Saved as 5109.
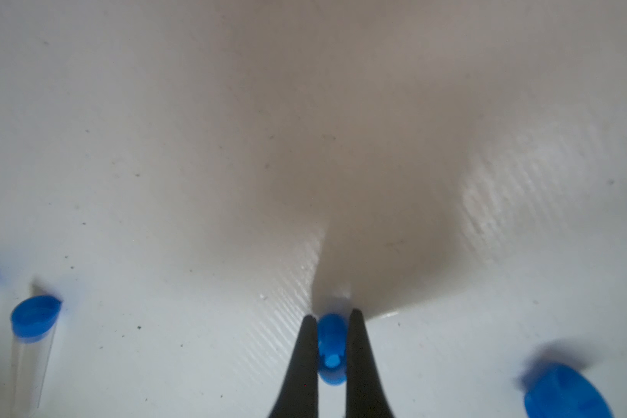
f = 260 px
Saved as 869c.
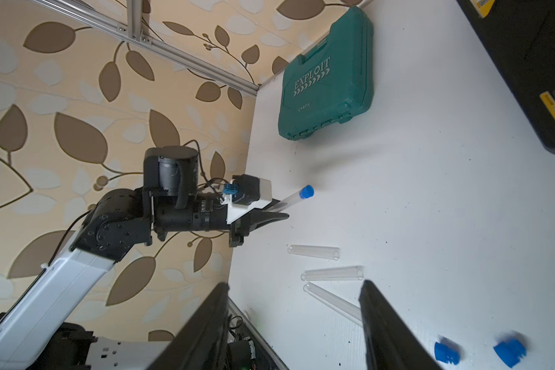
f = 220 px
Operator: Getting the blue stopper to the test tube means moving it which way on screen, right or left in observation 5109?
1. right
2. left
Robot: 2.
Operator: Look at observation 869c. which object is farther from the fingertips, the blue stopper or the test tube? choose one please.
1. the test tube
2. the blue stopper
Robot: 1.
